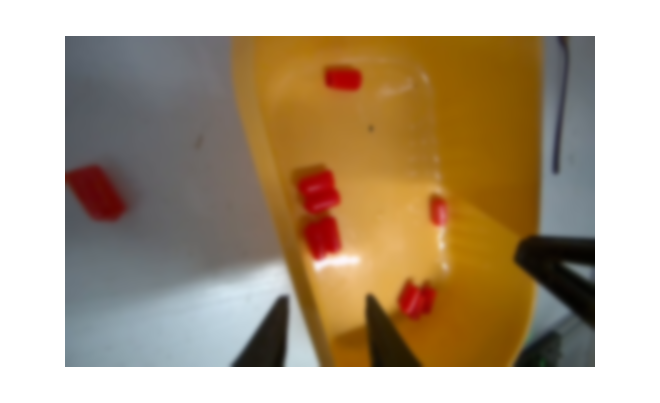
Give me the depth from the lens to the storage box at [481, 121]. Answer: 13.1 cm.
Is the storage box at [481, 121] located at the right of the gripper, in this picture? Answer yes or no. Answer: Yes.
